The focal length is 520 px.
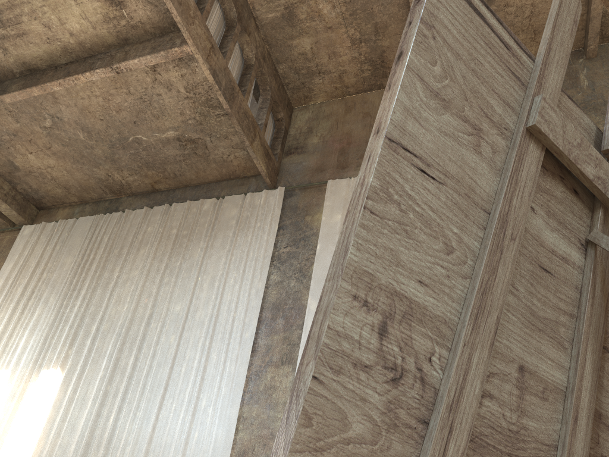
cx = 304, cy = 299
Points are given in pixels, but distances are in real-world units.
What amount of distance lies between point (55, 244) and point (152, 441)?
21.8 feet

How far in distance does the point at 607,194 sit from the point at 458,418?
0.39 meters

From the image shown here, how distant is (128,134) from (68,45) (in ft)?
7.02

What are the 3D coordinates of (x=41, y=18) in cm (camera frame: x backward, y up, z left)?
(-946, 507, 476)

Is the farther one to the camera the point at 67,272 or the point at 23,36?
the point at 67,272

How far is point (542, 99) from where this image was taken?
603 mm

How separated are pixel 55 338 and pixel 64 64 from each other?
18.2ft

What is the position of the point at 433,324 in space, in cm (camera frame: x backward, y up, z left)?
(-50, -2, -12)

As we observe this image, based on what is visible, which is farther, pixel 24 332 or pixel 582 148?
pixel 24 332

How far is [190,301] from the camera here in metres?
10.5

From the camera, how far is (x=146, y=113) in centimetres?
1101

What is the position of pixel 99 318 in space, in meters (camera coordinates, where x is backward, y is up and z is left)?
(-11.14, -0.40, 4.38)

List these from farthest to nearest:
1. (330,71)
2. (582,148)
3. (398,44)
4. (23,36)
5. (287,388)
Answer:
(330,71), (398,44), (23,36), (287,388), (582,148)

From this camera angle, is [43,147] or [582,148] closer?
[582,148]

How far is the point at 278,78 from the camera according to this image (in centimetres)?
1225

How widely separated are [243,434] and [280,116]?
7.60m

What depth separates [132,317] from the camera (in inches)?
425

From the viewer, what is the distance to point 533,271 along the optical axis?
600 millimetres

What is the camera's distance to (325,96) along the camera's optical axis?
41.4 feet

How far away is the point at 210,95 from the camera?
409 inches

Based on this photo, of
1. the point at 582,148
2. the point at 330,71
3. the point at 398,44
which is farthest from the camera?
the point at 330,71

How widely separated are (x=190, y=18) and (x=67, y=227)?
6.80 metres

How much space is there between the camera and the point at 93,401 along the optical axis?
996cm
